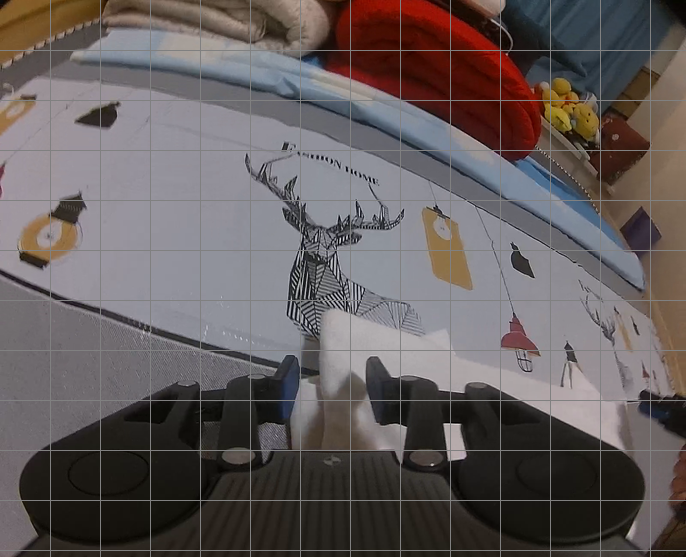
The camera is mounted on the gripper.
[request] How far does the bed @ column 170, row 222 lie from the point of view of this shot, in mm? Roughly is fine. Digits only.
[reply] 233
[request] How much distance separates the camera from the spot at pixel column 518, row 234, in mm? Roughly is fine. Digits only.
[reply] 492
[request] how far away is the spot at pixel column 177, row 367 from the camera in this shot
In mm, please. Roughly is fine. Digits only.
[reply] 178
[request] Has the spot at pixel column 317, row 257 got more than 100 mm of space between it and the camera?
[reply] yes
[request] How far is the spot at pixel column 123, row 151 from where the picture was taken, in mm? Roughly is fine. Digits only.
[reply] 251
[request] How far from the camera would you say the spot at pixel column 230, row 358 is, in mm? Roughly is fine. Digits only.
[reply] 196
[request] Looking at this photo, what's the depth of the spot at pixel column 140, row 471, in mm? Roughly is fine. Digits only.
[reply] 48
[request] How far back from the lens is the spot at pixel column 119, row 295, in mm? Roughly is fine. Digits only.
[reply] 184
